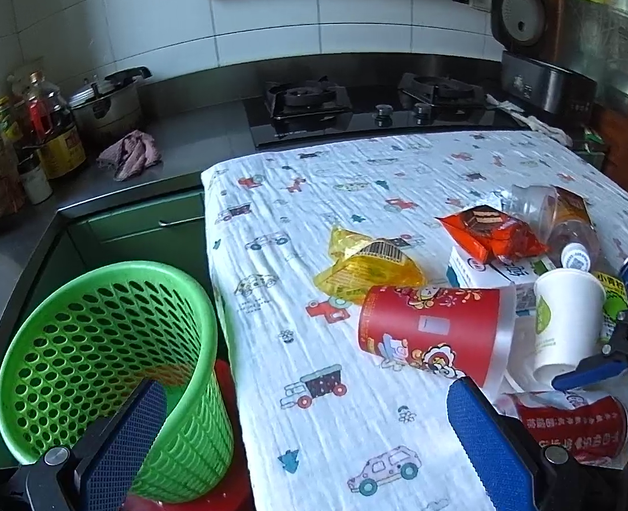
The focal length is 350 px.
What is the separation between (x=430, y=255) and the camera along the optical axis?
0.381 metres

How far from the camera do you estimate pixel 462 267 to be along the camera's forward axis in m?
0.309

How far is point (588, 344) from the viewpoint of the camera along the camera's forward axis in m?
0.206

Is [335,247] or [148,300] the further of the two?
[148,300]

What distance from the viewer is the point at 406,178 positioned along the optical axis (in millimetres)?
525

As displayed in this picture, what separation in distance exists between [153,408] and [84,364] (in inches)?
15.70

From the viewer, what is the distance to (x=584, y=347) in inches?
8.05

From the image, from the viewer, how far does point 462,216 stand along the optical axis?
30.9 centimetres

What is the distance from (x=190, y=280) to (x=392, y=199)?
287 mm

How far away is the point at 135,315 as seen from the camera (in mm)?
411

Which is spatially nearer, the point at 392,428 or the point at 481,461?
the point at 481,461

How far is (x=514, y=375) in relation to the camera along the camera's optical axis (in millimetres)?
239

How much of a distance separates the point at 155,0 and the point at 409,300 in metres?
1.090

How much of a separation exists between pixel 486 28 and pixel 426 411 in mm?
1386

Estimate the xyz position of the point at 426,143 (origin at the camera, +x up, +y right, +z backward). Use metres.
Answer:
(0.218, 0.217, -0.634)

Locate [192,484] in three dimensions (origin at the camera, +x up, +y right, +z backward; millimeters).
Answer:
(-268, -144, -333)

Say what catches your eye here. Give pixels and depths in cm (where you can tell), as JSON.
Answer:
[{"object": "yellow wrapper", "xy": [371, 261], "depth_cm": 30.5}, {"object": "green mesh basket", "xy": [105, 364]}, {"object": "bottle", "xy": [559, 224], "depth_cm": 28.9}, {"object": "orange wrapper", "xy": [496, 235], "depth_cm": 26.9}]

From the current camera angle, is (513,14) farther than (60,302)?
Yes
